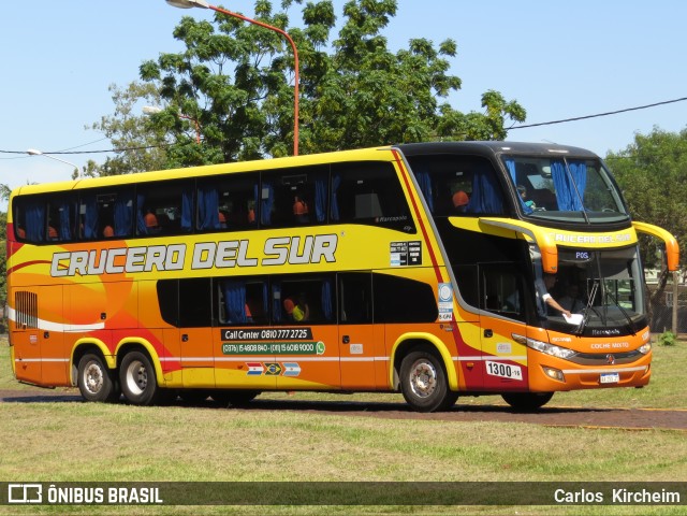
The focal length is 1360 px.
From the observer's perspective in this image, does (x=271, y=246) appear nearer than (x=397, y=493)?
No

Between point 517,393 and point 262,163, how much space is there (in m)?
6.12

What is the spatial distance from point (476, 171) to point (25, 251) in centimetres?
1145

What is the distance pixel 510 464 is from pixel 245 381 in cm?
1044

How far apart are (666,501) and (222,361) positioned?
45.8 ft

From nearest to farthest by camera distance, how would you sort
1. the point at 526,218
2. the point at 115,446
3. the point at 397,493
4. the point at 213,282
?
the point at 397,493 < the point at 115,446 < the point at 526,218 < the point at 213,282

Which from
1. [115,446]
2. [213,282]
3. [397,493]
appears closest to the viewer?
[397,493]

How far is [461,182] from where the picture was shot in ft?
71.0

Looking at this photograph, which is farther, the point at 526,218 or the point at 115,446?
the point at 526,218

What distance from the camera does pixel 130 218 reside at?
26547 millimetres

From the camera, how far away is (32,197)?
28531mm

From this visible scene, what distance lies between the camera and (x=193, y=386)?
2569cm

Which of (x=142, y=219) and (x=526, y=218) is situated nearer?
(x=526, y=218)

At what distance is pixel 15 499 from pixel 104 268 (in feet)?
45.8

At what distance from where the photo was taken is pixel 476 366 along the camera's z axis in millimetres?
21578

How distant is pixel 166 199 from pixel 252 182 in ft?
7.33

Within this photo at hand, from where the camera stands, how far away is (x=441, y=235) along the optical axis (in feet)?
71.6

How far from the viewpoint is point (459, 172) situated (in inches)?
853

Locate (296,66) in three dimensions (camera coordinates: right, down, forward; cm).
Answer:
(-120, -491, 3481)

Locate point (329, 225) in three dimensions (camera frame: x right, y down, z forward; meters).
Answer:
(-0.25, -0.56, 23.30)

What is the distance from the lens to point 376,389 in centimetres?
2302

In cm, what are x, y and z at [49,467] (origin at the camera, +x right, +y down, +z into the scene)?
(-343, 244, 1589)

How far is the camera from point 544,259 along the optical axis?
20.3 m
